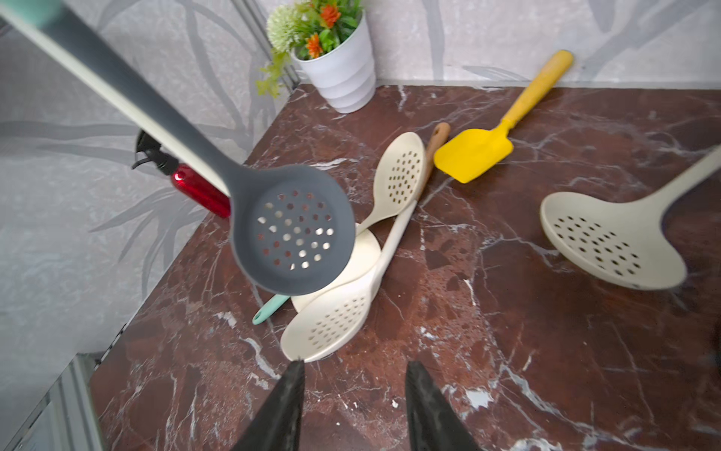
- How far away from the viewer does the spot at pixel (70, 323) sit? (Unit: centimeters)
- 47.8 cm
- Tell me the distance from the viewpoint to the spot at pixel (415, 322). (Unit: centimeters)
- 27.9 cm
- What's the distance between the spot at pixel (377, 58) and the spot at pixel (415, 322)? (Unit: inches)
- 17.8 in
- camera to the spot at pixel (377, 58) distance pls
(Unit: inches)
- 19.2 in
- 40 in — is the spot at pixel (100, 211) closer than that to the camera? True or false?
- True
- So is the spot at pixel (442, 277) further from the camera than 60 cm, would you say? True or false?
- False
